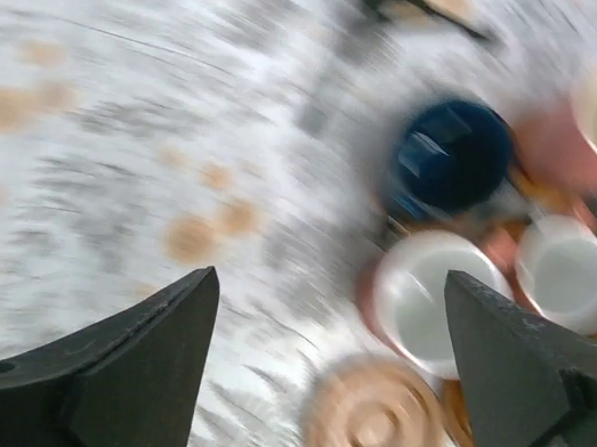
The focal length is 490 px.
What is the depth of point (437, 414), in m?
0.388
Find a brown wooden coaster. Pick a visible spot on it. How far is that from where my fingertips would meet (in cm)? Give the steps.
Where the fingertips would meet: pixel (329, 281), depth: about 14.9 cm
Brown wooden coaster: pixel (372, 433), depth: about 38.4 cm
Forward = object depth - fingertip depth = 38.4 - 14.9 = 23.5 cm
Right of the fingertips: about 3.0 cm
Down from the fingertips: about 14.9 cm
Straight-line distance = sqrt(forward^2 + right^2 + down^2) = sqrt(23.5^2 + 3.0^2 + 14.9^2) = 28.0 cm
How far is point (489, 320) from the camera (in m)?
0.109
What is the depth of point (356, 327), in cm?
39.7
